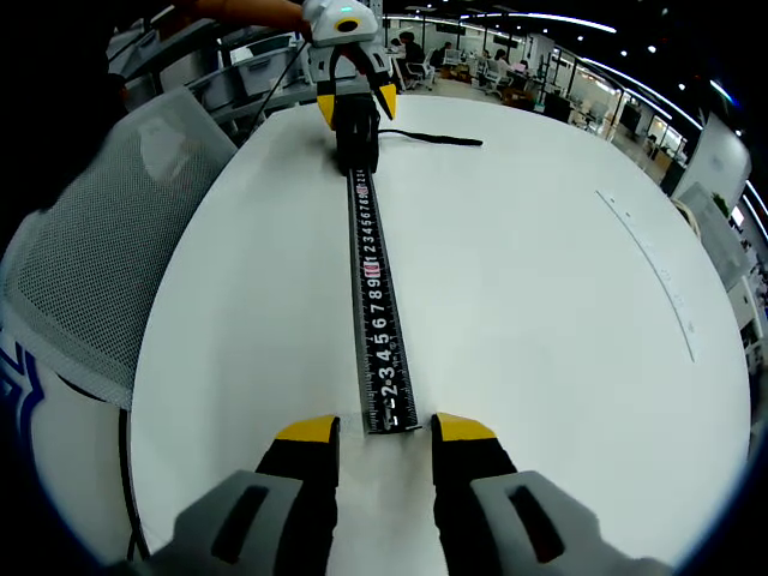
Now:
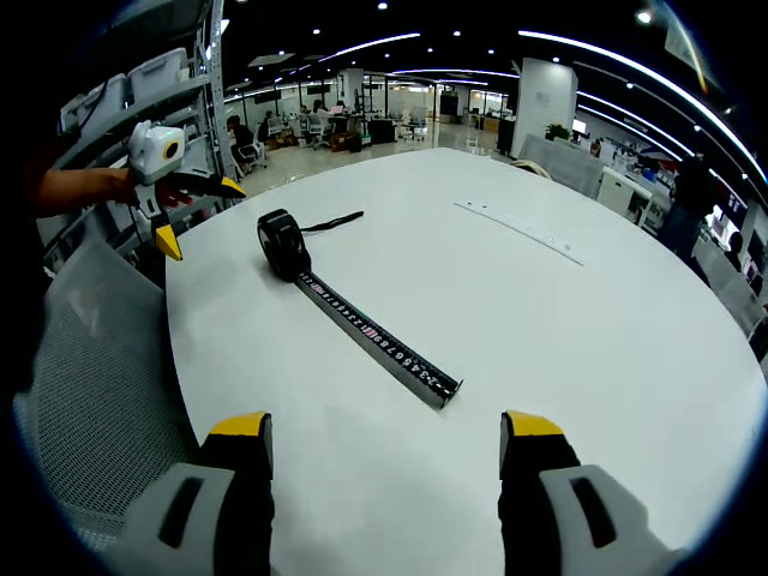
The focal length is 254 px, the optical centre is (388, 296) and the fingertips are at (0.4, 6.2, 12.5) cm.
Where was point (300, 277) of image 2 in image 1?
[354, 173]
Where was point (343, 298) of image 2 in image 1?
[379, 213]
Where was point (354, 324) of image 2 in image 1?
[362, 249]
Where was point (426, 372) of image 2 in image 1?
[393, 370]
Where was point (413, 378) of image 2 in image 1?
[367, 366]
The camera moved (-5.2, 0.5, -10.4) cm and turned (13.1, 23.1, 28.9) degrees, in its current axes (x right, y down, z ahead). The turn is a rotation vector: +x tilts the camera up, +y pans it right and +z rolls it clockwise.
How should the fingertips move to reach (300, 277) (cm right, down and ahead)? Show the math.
Same point in image 1: (354, 173)
Lens distortion: small
Corrected for the turn = (354, 173) rotated by (-13.1, -23.1, -28.9) degrees = (197, 283)
Disparity in x = 197 - 300 = -103 px
Pixels from centre = 197 - 388 = -191 px
Depth = (focal length · move right - pixels from centre · move ahead) / disparity = (254 · (-5.2) - (-191) · (-10.4)) / (-103) = (-1320.8 - 1986.4) / (-103) = -3307.2 / (-103) = 32.1 cm
Right of the camera ≈ -11.6 cm
Down from the camera ≈ -2.5 cm
Offset = (right, down, depth) - fingertips = (-11.6, -2.5, 32.1) - (0.4, 6.2, 12.5) = (-12.0, -8.7, 19.6) cm
Would closing now pinch that exact spot? no
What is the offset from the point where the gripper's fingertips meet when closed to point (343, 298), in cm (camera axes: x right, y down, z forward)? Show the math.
Same point in image 1: (379, 213)
Lens distortion: small
Corrected for the turn = (379, 213) rotated by (-13.1, -23.1, -28.9) degrees = (246, 309)
Disparity in x = 246 - 343 = -97 px
Pixels from centre = 246 - 388 = -142 px
Depth = (focal length · move right - pixels from centre · move ahead) / disparity = (254 · (-5.2) - (-142) · (-10.4)) / (-97) = (-1320.8 - 1476.8) / (-97) = -2797.6 / (-97) = 28.8 cm
Right of the camera = (x - centre x) · depth / focal length = (343 - 388) · 28.8 / 254 = -5.1 cm
Down from the camera = (y - centre y) · depth / focal length = (298 - 296) · 28.8 / 254 = 0.2 cm
Offset = (right, down, depth) - fingertips = (-5.1, 0.2, 28.8) - (0.4, 6.2, 12.5) = (-5.5, -6.0, 16.3) cm
Would closing now pinch that exact spot? no
